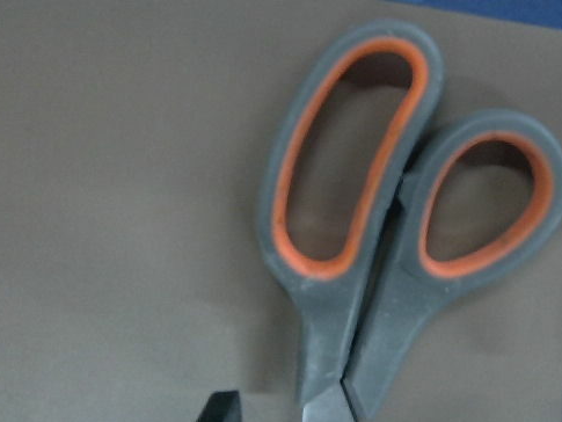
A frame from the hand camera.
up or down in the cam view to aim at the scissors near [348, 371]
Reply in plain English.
Up, in its own frame.
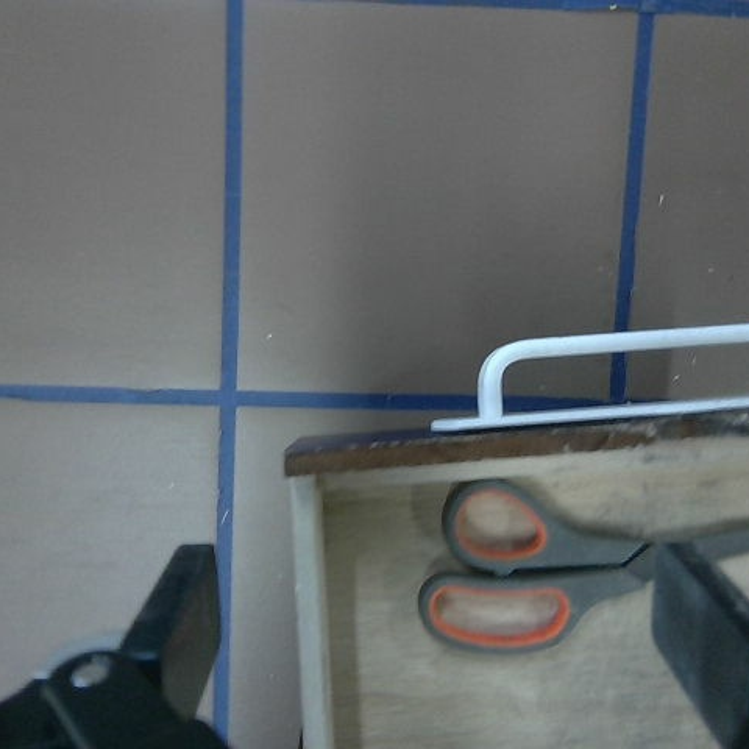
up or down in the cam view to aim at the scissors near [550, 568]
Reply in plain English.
Down, in its own frame.
